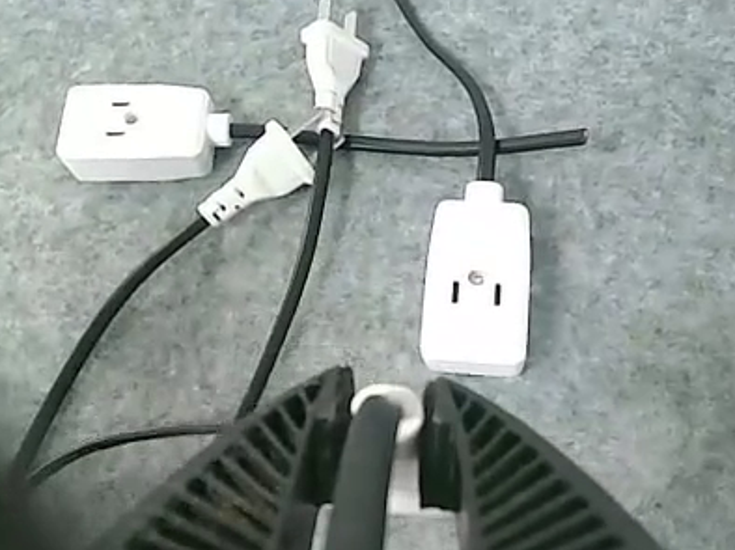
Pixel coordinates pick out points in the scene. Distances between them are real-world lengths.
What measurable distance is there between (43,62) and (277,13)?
9.7cm

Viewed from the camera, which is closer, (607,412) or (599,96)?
(607,412)

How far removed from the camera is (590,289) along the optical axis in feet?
0.819

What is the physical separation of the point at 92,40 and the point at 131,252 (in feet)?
0.332

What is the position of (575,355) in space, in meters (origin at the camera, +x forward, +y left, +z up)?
(0.243, -0.061, -0.024)

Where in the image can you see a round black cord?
[359, 513]

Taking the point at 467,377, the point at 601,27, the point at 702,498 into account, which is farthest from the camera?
the point at 601,27

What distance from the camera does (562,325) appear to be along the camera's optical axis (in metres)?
0.248

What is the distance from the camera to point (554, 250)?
25.7 cm

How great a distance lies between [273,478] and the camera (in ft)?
0.336

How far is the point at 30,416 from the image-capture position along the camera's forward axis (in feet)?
0.934

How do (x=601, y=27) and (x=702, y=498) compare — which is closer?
(x=702, y=498)

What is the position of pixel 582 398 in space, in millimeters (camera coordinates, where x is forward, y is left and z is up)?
(238, -61, -35)

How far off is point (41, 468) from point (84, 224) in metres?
0.084

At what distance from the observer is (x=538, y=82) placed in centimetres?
28.2

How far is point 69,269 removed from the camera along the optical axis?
11.90 inches

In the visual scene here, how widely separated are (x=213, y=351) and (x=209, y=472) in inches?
6.92

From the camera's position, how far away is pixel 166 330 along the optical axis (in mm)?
283
